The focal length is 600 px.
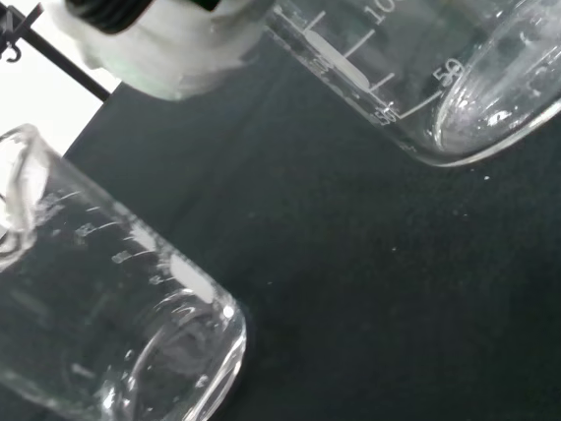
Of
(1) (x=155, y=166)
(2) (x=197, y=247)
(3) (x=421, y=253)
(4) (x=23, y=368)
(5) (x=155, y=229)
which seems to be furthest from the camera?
(1) (x=155, y=166)

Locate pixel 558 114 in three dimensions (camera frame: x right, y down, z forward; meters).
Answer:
(0.089, -0.031, 0.195)

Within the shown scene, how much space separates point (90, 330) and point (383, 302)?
88 mm

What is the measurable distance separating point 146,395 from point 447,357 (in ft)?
0.306

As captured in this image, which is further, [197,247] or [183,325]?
[197,247]

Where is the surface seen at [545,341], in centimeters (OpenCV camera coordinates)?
(6.4, 3.2, 14.8)

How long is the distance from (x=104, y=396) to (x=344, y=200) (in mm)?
111

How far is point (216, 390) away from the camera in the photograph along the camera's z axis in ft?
0.652

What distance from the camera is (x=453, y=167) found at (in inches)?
8.22

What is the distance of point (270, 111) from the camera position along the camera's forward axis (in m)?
0.327

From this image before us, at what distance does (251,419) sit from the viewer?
18.8cm

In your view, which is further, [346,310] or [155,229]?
[155,229]

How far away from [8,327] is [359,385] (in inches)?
3.87

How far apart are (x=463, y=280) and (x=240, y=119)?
0.199 meters

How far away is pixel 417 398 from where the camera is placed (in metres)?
0.158

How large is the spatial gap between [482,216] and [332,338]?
0.060 m

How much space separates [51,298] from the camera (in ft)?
0.545

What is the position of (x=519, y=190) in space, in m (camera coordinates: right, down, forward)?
(0.073, -0.006, 0.185)

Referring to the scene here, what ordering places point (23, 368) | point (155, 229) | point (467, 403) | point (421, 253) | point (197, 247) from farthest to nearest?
point (155, 229) > point (197, 247) > point (421, 253) > point (23, 368) > point (467, 403)

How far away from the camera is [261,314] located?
219 millimetres

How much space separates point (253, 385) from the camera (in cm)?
19.8

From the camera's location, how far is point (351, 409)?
169 mm

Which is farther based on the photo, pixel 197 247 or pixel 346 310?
pixel 197 247
